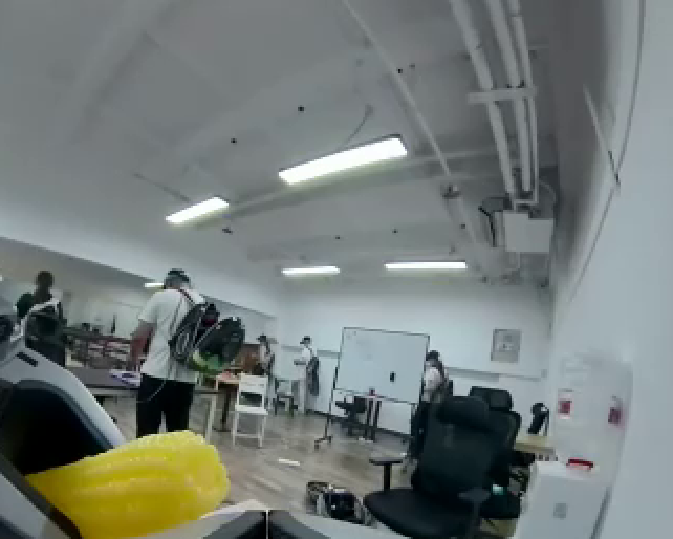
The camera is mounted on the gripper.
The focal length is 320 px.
spatial distance the surface at <319, 158> to the surface at <80, 231> = 13.8 ft
depth reading for the surface at <28, 235> = 11.9 ft
depth at the surface at <510, 363> = 15.1 ft
nearer of the surface at <349, 470> and the surface at <164, 338> = the surface at <164, 338>
more distant of the surface at <80, 231> / the surface at <319, 158> = the surface at <80, 231>
the surface at <401, 265> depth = 15.5 ft
